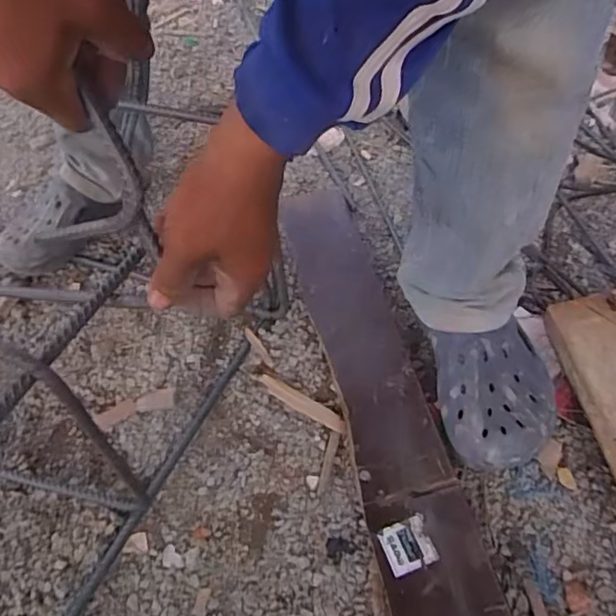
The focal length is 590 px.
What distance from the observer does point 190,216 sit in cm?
33.4

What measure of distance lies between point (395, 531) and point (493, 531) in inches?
3.58

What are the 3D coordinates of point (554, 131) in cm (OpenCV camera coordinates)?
(16.7, -11.9, 39.8)

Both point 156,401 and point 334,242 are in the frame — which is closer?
point 156,401

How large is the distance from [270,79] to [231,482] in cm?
41.4

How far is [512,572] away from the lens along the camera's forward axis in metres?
0.500

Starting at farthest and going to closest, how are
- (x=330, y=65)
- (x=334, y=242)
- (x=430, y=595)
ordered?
(x=334, y=242)
(x=430, y=595)
(x=330, y=65)

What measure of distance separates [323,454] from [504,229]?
281 millimetres

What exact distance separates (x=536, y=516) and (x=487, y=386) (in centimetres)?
12.3

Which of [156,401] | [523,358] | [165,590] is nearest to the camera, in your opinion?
[165,590]

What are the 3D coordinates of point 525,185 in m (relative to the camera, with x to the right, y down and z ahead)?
(0.160, -0.091, 0.433)

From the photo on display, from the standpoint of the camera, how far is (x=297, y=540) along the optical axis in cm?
53.8

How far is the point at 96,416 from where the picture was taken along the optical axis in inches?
25.80

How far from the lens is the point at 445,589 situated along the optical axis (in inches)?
18.60

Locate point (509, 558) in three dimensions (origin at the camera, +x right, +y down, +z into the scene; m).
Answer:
(0.174, 0.217, 0.508)

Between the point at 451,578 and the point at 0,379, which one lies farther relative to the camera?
the point at 0,379

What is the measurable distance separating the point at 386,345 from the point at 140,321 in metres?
0.316

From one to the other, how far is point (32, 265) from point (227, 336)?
297mm

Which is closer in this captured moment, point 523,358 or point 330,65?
point 330,65

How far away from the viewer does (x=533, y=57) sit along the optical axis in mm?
344

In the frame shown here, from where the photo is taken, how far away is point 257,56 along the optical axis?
300 mm

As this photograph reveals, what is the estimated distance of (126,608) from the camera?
0.515 metres

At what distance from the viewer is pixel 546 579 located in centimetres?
49.0
